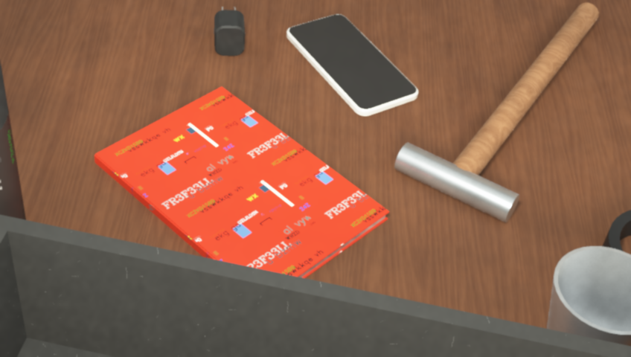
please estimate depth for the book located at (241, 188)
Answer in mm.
876 millimetres
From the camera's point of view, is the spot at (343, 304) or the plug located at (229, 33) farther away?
the plug located at (229, 33)
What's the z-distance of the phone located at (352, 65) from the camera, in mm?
1016 millimetres
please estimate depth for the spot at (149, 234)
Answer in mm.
842 millimetres
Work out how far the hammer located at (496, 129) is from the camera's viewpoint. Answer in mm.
938 millimetres
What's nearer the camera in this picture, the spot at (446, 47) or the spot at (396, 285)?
the spot at (396, 285)
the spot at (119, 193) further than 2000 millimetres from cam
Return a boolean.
false
